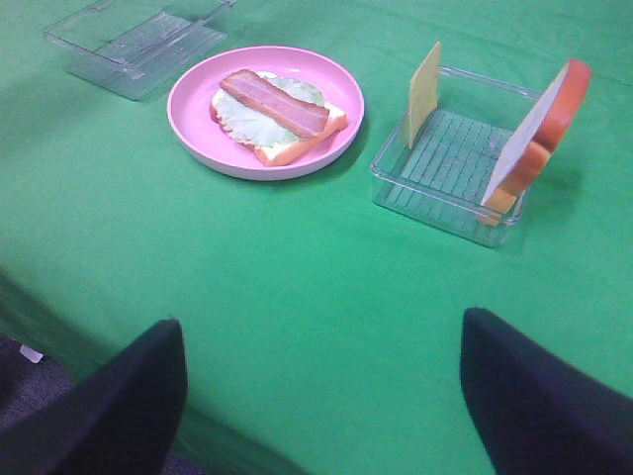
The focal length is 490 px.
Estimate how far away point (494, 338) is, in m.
0.101
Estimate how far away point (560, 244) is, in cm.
44.5
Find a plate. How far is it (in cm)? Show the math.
Pixel: (201, 136)
Edges: (167, 112), (363, 112)
Size in pixels = 363 - 167 = 196 px
True size ≈ 20.2 cm
Depth = focal length × true size / size in pixels = 490 × 20.2 / 196 = 50.5 cm
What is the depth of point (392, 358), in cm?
36.9
